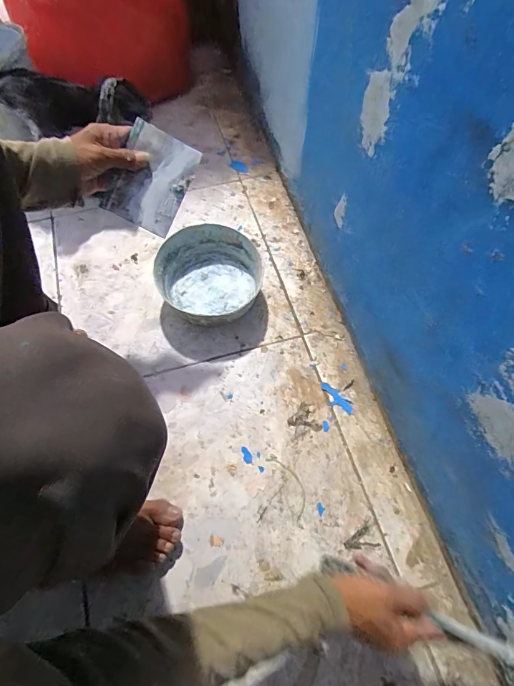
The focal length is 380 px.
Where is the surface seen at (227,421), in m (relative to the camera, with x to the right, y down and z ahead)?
(-0.047, 0.124, 0.602)

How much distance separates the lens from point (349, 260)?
0.612m

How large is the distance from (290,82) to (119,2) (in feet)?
1.338

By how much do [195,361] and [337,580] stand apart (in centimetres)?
38.3

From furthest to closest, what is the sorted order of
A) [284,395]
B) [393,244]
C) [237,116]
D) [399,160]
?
[237,116]
[284,395]
[393,244]
[399,160]

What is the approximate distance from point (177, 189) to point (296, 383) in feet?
1.132

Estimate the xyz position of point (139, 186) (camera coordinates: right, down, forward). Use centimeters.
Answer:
(-15.3, -20.3, 49.5)

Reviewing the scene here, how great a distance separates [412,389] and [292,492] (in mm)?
225

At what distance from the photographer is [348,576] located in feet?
1.320

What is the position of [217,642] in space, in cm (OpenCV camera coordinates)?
(-3.5, 26.8, 34.2)

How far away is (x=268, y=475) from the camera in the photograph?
1.862ft

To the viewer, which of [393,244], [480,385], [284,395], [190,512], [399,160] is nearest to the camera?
[480,385]

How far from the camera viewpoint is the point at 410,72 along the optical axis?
375 mm

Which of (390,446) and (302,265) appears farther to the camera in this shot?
(302,265)

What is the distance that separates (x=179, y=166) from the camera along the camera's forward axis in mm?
501

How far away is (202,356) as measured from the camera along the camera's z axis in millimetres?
658

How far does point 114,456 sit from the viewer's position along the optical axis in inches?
7.02

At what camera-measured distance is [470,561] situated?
46.5 centimetres

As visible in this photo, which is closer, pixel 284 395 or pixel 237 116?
pixel 284 395

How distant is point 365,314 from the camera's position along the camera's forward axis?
60.3 centimetres

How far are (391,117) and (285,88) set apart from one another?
0.494m

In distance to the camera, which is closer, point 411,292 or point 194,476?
point 411,292

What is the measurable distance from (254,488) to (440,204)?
1.421 feet
